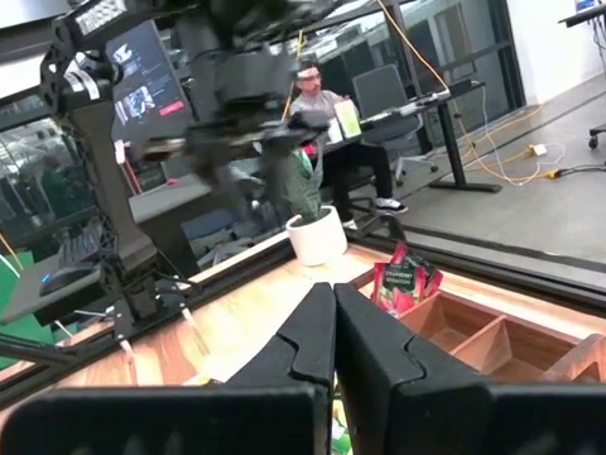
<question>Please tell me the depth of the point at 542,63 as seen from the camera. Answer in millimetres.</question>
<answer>4288 mm</answer>
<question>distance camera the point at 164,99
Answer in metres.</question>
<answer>1.047 m</answer>
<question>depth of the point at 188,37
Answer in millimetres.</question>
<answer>377 mm</answer>
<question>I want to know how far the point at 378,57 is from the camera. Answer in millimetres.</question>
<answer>4026 mm</answer>
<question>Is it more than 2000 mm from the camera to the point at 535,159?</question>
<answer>yes</answer>
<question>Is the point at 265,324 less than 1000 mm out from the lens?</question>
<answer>yes</answer>
